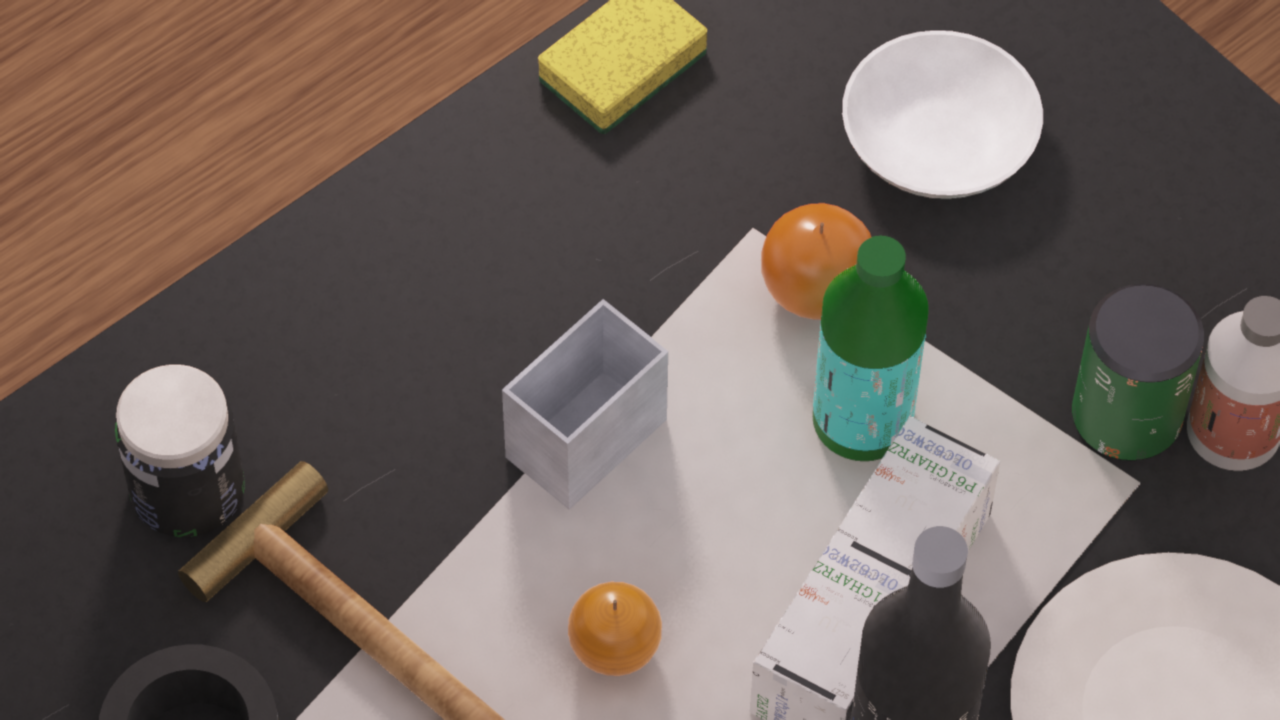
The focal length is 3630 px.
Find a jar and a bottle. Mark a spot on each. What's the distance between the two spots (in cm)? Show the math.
Jar: pixel (179, 451), depth ≈ 228.2 cm
Bottle: pixel (924, 641), depth ≈ 207.8 cm
Difference across the image ≈ 46.5 cm
Depth difference = 228.2 - 207.8 = 20.4 cm
Straight-line distance = √(difference across the image² + depth difference²) = √(46.5² + 20.4²) = 50.8 cm
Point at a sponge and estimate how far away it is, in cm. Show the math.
Pixel: (621, 58)
Opposite edges: (564, 101), (681, 8)
Apparent span = √((681 - 564)² + (101 - 8)²) = 149 px
Physical span ≈ 10.8 cm
Distance from the camera = focal length × physical span / apparent span = 3630 × 10.8 / 149 = 263.1 cm
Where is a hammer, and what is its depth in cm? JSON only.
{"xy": [324, 591], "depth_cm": 231.9}
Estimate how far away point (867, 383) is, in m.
2.313
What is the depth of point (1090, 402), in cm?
236.7
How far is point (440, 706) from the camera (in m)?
2.283
